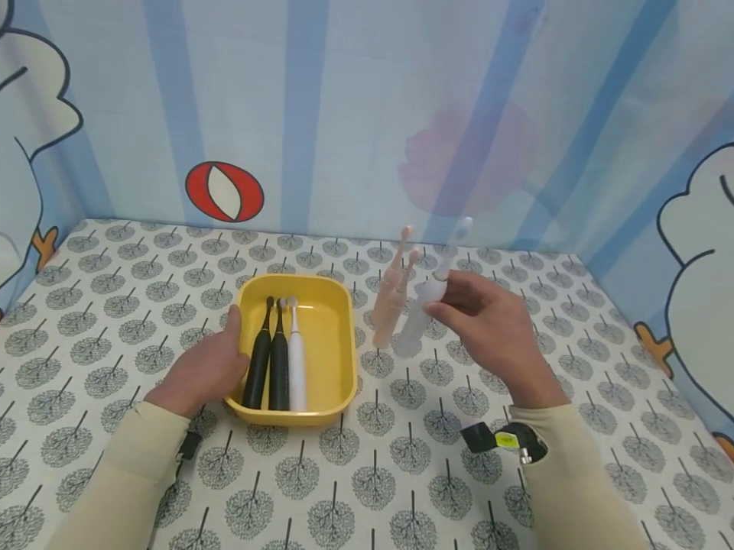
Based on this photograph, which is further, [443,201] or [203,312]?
[443,201]

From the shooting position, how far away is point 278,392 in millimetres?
493

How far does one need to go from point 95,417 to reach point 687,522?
705 mm

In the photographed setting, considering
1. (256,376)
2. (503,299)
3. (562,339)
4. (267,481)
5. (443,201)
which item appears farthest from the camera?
(443,201)

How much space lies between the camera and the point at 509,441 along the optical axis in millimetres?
372

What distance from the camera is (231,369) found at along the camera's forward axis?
42.9 cm

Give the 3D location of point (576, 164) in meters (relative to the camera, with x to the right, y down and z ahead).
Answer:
(0.356, -0.208, 0.711)

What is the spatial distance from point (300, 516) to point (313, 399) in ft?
0.453

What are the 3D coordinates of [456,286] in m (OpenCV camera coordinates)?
(0.091, 0.014, 0.420)

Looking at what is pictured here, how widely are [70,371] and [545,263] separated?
844 millimetres

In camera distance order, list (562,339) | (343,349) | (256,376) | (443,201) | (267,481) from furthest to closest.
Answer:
1. (443,201)
2. (562,339)
3. (343,349)
4. (256,376)
5. (267,481)

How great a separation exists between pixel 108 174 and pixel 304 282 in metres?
0.411

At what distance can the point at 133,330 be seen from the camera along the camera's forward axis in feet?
1.771

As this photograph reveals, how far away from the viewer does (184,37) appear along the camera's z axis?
0.518 m

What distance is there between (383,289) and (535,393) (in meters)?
0.250

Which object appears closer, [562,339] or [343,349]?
[343,349]

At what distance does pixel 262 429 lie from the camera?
1.550ft

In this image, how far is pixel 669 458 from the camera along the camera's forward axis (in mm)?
551

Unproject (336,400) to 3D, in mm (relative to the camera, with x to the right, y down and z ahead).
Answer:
(-39, 180, 508)

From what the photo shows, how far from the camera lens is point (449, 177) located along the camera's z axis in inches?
28.20

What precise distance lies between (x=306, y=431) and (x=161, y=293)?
330mm

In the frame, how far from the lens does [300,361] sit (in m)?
0.535

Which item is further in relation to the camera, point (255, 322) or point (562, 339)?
point (562, 339)
